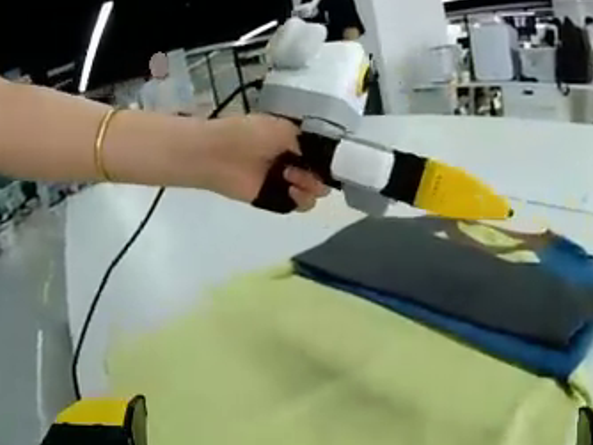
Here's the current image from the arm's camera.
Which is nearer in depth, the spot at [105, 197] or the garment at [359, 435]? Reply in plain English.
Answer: That would be the garment at [359, 435].
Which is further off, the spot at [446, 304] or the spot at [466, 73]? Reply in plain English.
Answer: It would be the spot at [466, 73].
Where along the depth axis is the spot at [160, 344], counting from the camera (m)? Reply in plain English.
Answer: That's 0.34 metres.
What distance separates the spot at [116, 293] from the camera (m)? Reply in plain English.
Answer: Around 0.48 metres.
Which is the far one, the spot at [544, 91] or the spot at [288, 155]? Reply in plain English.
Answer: The spot at [544, 91], I'd say.
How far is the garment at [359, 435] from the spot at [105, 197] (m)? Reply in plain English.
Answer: About 1.25 metres, straight-line.
